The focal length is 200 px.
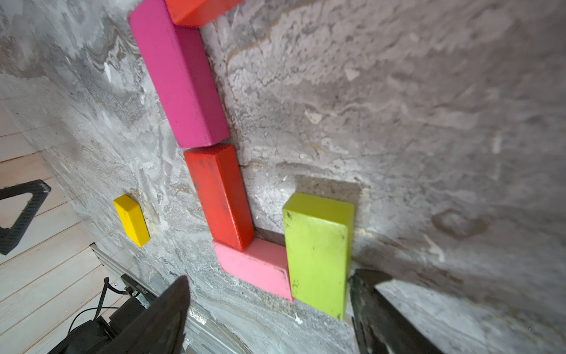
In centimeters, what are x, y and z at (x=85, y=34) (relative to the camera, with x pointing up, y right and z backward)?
(9.1, -13.0, -13.7)

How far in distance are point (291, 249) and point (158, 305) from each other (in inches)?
2.34

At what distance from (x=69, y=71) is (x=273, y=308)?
26.2cm

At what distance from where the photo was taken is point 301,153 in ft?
0.298

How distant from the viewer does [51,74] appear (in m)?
0.196

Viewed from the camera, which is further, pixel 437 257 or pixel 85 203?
pixel 85 203

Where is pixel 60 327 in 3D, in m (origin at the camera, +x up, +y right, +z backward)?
(-0.385, -0.570, -0.534)

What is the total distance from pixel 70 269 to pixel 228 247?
675 millimetres

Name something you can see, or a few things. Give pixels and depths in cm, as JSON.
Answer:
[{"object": "lime green brick", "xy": [316, 255], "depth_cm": 9.3}, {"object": "magenta brick", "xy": [181, 77], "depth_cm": 8.8}, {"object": "light pink brick", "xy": [254, 267], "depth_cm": 12.5}]

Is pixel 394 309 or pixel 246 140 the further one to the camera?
pixel 246 140

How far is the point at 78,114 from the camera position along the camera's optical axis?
20.4 cm

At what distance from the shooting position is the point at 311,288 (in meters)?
0.106

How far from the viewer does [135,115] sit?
0.149 meters

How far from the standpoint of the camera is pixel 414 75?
2.34 inches

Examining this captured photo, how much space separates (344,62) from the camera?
6.7 centimetres

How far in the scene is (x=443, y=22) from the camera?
0.052 metres

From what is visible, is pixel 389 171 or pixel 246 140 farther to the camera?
pixel 246 140

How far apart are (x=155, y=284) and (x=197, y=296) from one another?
151 mm
